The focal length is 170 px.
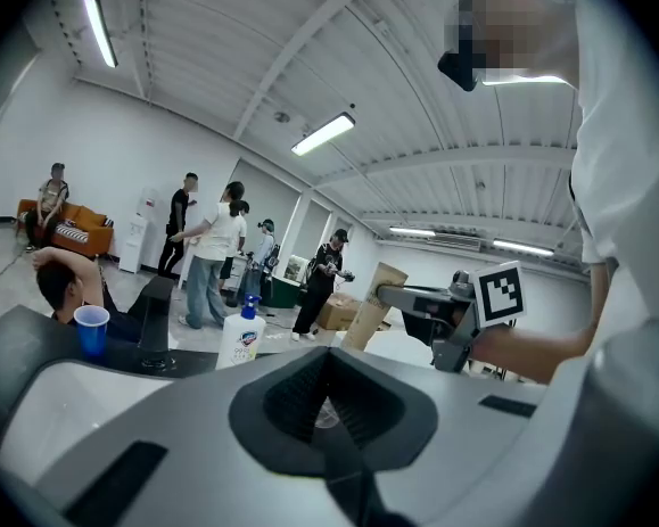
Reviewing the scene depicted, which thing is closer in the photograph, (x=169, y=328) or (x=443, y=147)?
(x=169, y=328)

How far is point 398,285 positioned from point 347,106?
2305 mm

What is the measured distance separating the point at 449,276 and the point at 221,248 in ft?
14.946

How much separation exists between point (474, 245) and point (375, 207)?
2509mm

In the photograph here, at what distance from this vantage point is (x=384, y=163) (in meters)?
2.377

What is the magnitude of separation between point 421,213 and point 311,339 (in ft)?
11.086

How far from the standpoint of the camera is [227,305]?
2391mm

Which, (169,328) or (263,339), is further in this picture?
(263,339)

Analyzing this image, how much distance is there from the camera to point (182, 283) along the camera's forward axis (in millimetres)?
2215

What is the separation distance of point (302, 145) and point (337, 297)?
2682mm

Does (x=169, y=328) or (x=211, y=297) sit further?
(x=211, y=297)

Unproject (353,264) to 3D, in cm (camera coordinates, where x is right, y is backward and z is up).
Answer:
(66.9, -477.6, -3.0)

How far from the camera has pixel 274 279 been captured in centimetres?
300.2

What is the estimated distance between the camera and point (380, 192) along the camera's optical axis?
313.6 centimetres

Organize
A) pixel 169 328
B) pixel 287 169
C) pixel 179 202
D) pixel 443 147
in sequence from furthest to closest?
pixel 287 169 > pixel 179 202 > pixel 443 147 > pixel 169 328

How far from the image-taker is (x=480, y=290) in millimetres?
156

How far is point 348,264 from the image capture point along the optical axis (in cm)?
470.0

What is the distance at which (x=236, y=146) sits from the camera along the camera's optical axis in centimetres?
261.5

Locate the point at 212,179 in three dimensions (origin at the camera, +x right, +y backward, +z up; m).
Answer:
(-2.076, -2.519, 1.510)

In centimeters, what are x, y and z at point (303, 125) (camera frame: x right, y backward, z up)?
(-36.6, -207.6, 199.0)

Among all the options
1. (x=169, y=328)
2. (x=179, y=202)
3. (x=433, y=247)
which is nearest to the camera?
(x=169, y=328)

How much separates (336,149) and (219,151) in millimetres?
2124

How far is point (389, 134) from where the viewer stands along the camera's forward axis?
1832 mm
